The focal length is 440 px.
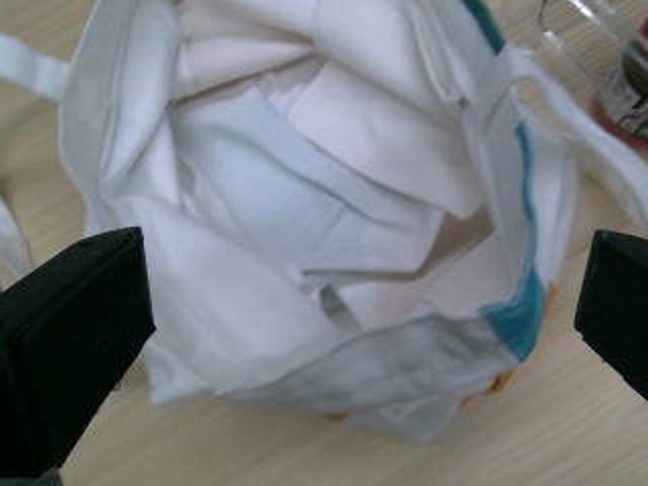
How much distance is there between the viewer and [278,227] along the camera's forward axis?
0.290 meters

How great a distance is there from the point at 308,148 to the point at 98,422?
218mm

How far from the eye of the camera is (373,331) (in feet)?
0.557

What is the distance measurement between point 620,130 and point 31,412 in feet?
1.051

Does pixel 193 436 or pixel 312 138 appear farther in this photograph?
pixel 312 138

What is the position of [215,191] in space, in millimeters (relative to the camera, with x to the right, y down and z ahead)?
(-73, -35, 298)

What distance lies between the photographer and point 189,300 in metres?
0.222

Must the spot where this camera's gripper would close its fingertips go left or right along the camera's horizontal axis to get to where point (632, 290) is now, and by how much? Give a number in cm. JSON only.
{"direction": "right", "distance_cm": 4.3}

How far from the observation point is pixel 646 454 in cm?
22.8

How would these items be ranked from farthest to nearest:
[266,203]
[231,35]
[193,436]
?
[231,35], [266,203], [193,436]

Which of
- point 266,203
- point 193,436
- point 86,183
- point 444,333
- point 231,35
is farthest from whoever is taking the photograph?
point 231,35

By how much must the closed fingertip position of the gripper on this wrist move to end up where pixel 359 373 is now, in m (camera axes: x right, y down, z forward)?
(0.002, 0.050, 0.064)

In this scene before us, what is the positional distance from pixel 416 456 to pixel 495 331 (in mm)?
120

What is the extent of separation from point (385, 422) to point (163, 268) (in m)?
0.144

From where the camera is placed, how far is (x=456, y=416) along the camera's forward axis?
0.246m

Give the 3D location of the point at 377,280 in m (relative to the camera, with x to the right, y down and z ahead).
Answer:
(0.031, 0.021, 0.250)

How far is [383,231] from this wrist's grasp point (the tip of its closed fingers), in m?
0.171

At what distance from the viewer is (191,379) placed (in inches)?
7.09

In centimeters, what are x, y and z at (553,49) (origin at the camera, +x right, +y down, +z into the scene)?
(16.4, -13.8, 30.9)

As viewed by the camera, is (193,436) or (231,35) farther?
(231,35)

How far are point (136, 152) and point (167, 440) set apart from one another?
0.171 meters

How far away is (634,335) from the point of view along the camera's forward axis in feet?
0.256

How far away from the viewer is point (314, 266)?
23.9 cm

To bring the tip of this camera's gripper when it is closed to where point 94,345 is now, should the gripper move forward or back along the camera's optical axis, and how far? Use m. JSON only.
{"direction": "back", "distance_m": 0.038}

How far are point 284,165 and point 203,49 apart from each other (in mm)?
102

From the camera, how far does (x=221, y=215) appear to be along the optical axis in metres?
0.292
